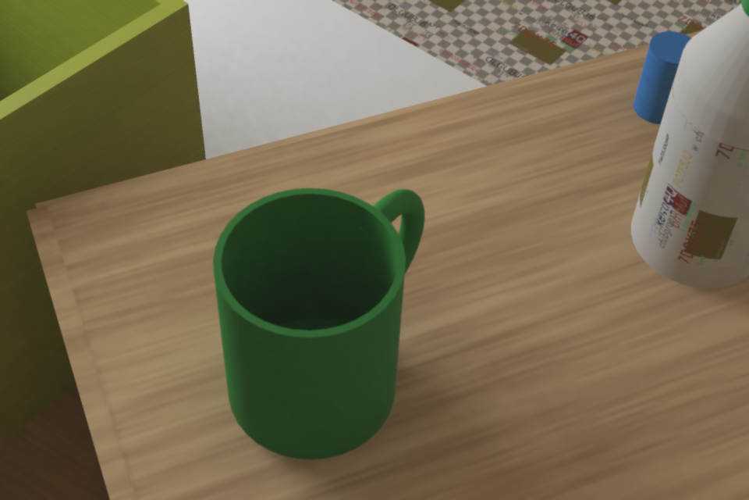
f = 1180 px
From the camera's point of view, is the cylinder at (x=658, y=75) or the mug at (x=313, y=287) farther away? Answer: the cylinder
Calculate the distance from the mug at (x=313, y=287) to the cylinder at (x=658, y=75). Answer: around 0.212 m
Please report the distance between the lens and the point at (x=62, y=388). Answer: around 0.703 m
